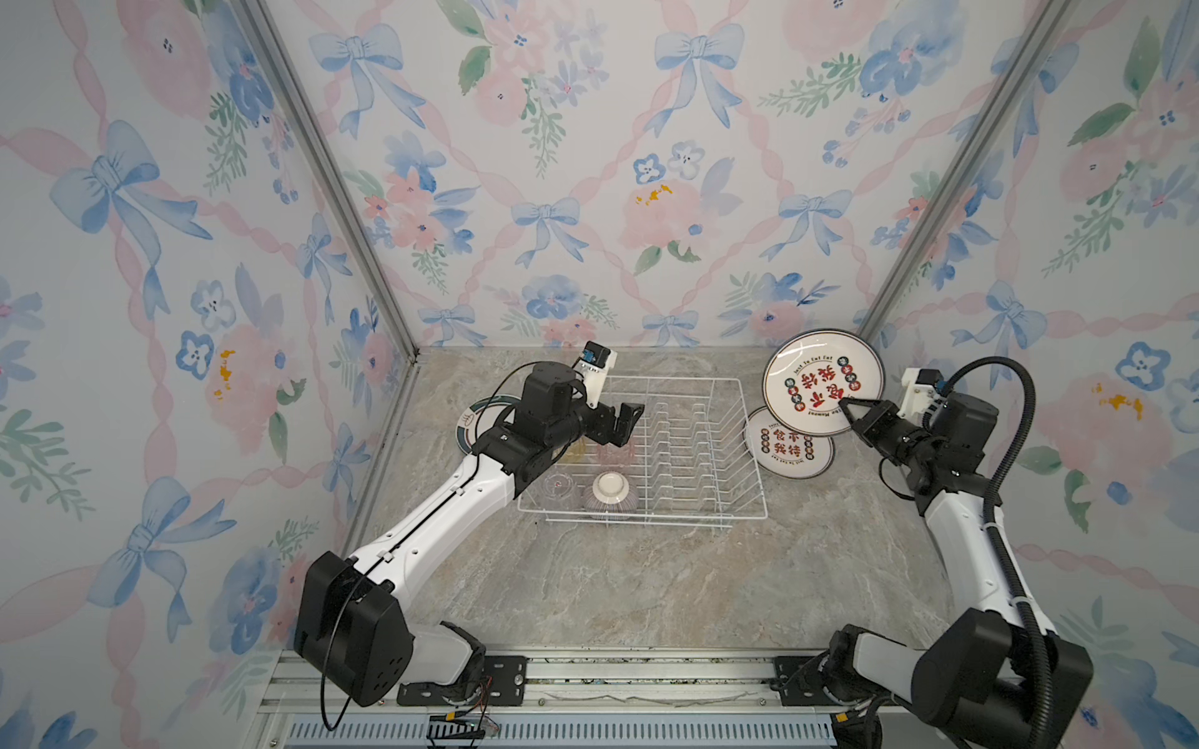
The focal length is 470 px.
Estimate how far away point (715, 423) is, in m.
1.072
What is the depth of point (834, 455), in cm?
101.4
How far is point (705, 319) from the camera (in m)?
1.199
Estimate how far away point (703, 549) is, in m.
0.902
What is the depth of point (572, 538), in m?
0.913
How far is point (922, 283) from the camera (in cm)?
102.6
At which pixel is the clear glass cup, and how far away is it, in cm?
(557, 485), 86.1 cm
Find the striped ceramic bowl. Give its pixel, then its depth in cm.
(611, 488), 89.3 cm
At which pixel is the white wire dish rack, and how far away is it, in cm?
(687, 456), 102.5 cm
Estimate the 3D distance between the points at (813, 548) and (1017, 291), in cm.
56.7
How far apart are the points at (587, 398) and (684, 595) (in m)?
0.423
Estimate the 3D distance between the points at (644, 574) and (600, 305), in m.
0.638
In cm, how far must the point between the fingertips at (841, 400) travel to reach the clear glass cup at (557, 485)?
52.3
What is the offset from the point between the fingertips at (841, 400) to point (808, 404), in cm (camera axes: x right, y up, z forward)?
-4.5, -0.7, 2.9
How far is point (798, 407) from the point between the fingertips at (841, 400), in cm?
7.1
